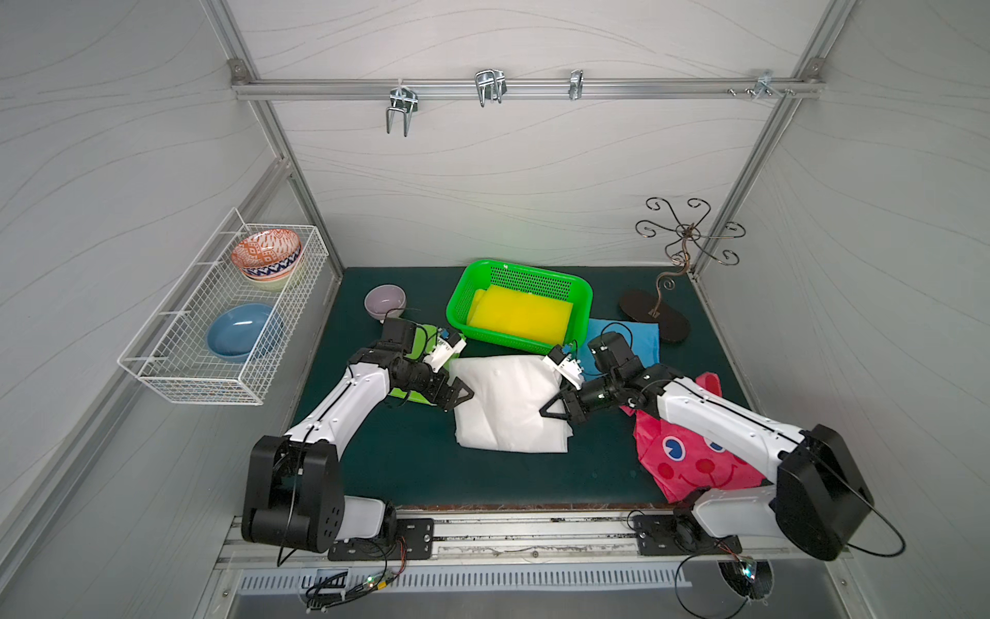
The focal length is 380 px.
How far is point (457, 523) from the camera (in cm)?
78.8
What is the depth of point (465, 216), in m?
1.121
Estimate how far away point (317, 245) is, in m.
0.789
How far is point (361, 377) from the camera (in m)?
0.572
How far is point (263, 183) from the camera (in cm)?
86.5
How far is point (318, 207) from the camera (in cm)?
107.2
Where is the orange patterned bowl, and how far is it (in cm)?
(270, 254), 75.0 cm
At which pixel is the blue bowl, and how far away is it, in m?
(233, 334), 0.671 m
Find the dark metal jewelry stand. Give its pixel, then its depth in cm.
(661, 315), 109.7 cm
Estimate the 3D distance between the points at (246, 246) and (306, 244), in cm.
11.0
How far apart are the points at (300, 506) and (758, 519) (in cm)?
59.2
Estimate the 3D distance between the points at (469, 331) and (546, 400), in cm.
35.1
